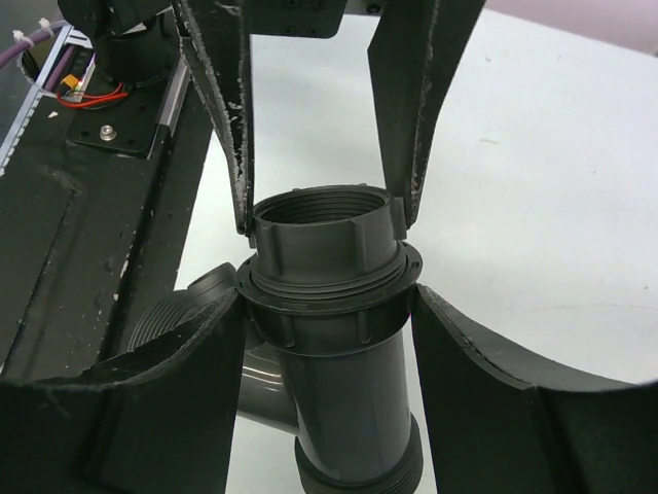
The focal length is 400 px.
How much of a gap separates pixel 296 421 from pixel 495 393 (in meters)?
0.114

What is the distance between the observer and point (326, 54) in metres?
0.484

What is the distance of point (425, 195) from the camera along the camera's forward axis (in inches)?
17.20

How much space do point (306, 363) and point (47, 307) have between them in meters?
0.273

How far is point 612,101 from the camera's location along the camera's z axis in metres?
0.568

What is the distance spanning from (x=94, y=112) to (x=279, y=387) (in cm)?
35.2

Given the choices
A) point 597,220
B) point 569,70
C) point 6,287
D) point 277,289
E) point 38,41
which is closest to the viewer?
point 277,289

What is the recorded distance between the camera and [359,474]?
16.3 cm

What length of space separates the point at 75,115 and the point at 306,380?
14.65 inches

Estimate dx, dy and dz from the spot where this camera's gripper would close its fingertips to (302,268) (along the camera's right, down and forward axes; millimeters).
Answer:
(-9, -11, -18)

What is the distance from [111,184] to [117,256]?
0.071 meters

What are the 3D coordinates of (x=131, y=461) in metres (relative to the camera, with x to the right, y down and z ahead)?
(-0.033, 0.034, 0.064)

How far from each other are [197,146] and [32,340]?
0.222 m

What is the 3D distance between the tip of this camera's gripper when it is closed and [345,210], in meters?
0.036

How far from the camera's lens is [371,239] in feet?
0.432

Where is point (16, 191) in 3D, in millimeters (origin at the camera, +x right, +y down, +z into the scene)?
(-271, -49, 340)

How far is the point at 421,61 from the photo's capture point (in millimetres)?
122

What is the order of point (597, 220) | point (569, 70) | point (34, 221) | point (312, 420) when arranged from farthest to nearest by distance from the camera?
point (569, 70) > point (597, 220) > point (34, 221) > point (312, 420)

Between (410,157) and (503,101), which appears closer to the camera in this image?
(410,157)

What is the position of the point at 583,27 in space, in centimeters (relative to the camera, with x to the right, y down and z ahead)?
(40.4, -35.9, 64.3)

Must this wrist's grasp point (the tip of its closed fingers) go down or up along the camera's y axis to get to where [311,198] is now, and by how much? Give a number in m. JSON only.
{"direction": "up", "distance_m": 0.038}

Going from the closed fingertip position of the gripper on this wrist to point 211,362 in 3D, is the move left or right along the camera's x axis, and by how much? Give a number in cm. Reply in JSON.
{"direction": "left", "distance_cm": 2.9}

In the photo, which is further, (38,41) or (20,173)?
(38,41)

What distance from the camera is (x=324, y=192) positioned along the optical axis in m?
0.163

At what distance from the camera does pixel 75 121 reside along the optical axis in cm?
37.4

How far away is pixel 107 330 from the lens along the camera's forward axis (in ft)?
1.042
